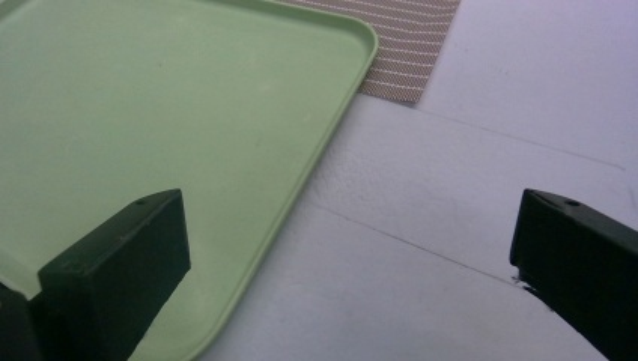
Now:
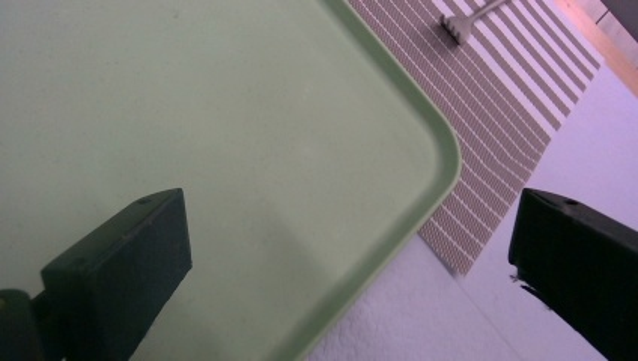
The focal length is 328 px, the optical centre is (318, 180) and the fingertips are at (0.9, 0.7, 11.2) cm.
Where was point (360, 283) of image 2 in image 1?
[330, 142]
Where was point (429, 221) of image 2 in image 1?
[371, 83]
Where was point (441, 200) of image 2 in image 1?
[367, 68]
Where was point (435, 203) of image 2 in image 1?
[362, 72]
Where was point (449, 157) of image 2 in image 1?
[369, 40]
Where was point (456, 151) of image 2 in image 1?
[372, 33]
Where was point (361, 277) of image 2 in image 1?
[330, 139]
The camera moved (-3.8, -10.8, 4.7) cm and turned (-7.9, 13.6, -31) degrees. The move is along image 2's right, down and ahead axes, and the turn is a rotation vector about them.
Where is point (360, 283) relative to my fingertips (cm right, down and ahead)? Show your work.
Match in image 1: (330, 142)
Lens distortion: small
With the camera's turn undone = (330, 142) rotated by (7.9, -13.6, 31) degrees = (285, 88)
Shift in y = 88 - 283 = -195 px
Pixels from centre = 88 - 180 = -92 px
Depth = (focal length · move down - pixels from centre · move ahead) / shift = (328 · (-10.8) - (-92) · 4.7) / (-195) = (-3542.4 - (-432.4)) / (-195) = -3110 / (-195) = 15.9 cm
Right of the camera = (x - centre x) · depth / focal length = (360 - 318) · 15.9 / 328 = 2.0 cm
Down from the camera = (y - centre y) · depth / focal length = (283 - 180) · 15.9 / 328 = 5.0 cm
Offset = (right, down, depth) - fingertips = (2.0, 5.0, 15.9) - (0.9, 0.7, 11.2) = (1.1, 4.3, 4.7) cm
Between the fingers? no
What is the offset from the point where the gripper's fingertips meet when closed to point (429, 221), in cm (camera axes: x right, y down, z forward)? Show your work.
Match in image 1: (371, 83)
Lens distortion: small
With the camera's turn undone = (371, 83) rotated by (7.9, -13.6, 31) degrees = (352, 59)
Shift in y = 59 - 221 = -162 px
Pixels from centre = 59 - 180 = -121 px
Depth = (focal length · move down - pixels from centre · move ahead) / shift = (328 · (-10.8) - (-121) · 4.7) / (-162) = (-3542.4 - (-568.7)) / (-162) = -2973.7 / (-162) = 18.4 cm
Right of the camera = (x - centre x) · depth / focal length = (429 - 318) · 18.4 / 328 = 6.2 cm
Down from the camera = (y - centre y) · depth / focal length = (221 - 180) · 18.4 / 328 = 2.3 cm
Offset = (right, down, depth) - fingertips = (6.2, 2.3, 18.4) - (0.9, 0.7, 11.2) = (5.3, 1.6, 7.2) cm
Between the fingers? no
